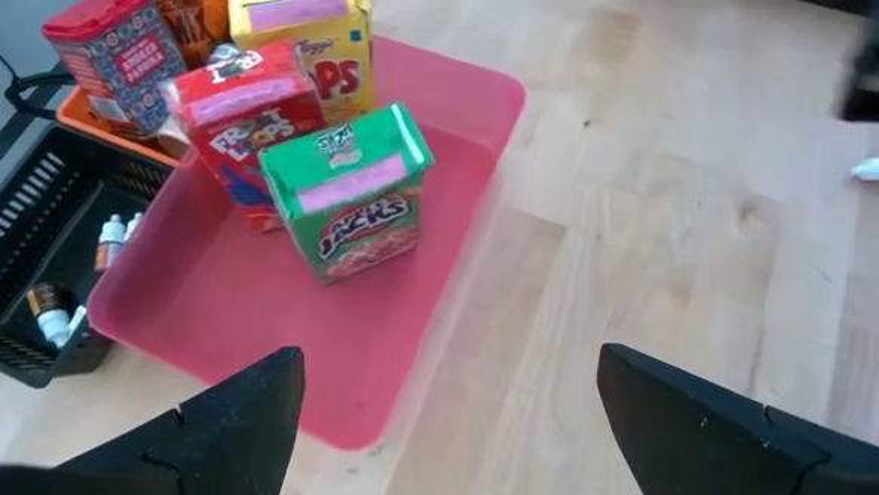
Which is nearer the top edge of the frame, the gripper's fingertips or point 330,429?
the gripper's fingertips
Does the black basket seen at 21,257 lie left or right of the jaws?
left
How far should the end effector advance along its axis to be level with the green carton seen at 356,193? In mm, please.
approximately 140 mm
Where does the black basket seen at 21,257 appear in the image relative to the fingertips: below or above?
above
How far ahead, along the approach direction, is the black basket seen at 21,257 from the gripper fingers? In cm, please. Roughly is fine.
approximately 23 cm
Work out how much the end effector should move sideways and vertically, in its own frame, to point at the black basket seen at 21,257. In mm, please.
left: 279 mm and down: 48 mm
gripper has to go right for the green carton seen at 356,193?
no
